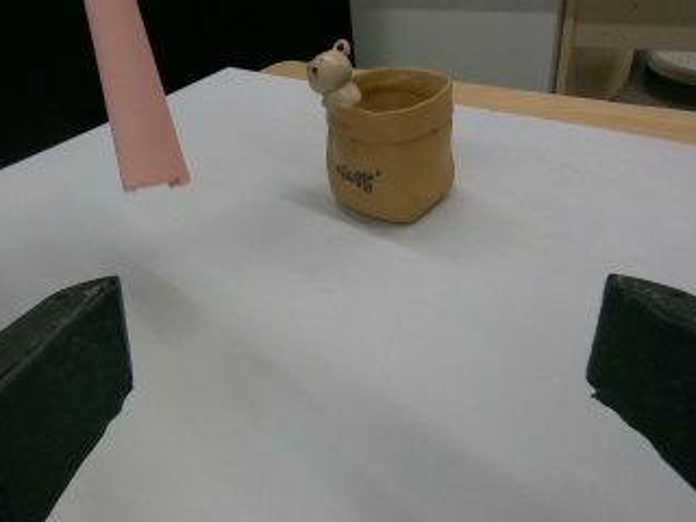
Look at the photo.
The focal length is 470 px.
1. Could you estimate how far point column 501, row 362 is from the camera? Use cm.
21.8
2. How much extra distance from the camera does point column 540, row 457 have compared with point column 103, row 353? Use cm.
10.3
3. Please determine how far apart the tan pot at column 388, row 144 and point column 501, row 362 are. Use cm.
13.3
4. what depth is point column 109, row 331 at
Use cm.
8.1
5. Are the camera and the tan pot at column 388, row 144 separated by more than 70 cm? Yes or no?
No
